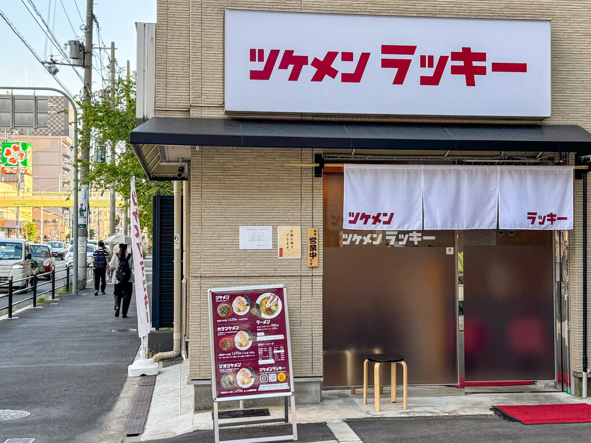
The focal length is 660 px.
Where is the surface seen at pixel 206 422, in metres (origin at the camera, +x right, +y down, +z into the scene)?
(-1.05, 2.39, 7.85)

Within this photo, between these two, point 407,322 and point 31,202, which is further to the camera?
point 31,202

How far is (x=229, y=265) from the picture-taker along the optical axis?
832 centimetres

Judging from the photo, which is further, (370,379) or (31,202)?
(31,202)

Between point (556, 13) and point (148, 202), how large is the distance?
63.0ft

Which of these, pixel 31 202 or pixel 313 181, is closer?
pixel 313 181

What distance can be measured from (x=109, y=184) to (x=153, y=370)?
16.1 m

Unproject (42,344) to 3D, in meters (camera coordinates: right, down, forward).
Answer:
(-5.37, 2.62, 14.08)

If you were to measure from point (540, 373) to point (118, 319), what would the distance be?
39.8 feet

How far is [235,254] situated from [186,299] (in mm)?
4111

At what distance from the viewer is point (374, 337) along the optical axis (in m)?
9.22

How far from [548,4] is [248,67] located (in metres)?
4.25

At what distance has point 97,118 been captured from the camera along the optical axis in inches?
899

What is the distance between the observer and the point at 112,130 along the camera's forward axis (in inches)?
904

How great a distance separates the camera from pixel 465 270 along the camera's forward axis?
9.32 metres

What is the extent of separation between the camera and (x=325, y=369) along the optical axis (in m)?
9.11

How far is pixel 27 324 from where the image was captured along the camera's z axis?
16.8m

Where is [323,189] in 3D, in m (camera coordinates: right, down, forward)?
(0.39, -0.43, 8.98)

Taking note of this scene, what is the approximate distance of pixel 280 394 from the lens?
23.9ft

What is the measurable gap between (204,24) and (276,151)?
6.11 ft

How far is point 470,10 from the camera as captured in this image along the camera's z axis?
28.8 feet
